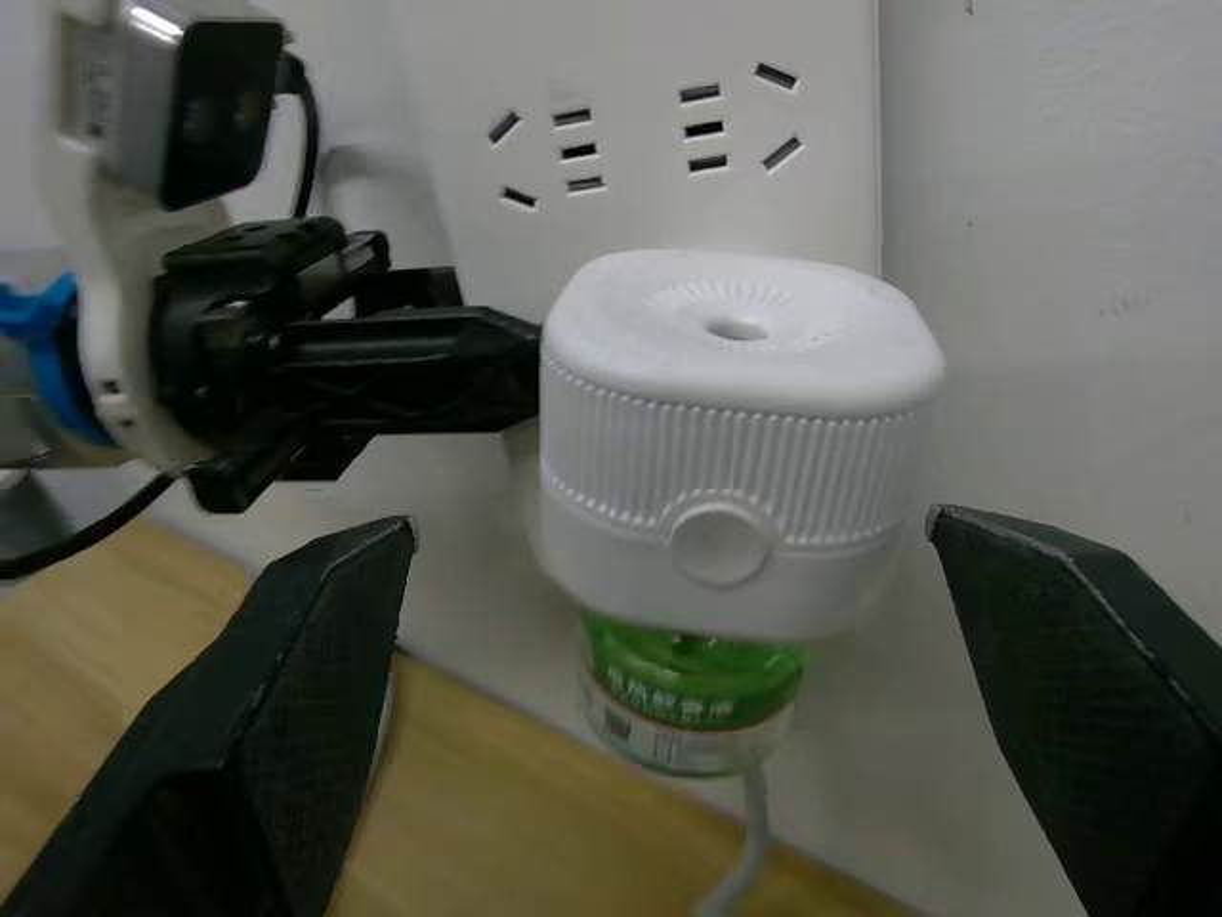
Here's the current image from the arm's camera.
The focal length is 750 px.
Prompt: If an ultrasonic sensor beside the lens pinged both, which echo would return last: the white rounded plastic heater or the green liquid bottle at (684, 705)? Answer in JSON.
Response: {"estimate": "the green liquid bottle"}

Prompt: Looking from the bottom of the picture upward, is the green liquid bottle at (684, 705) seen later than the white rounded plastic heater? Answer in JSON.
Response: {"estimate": "no"}

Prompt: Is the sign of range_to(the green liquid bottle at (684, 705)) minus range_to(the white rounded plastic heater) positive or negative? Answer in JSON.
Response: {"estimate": "positive"}

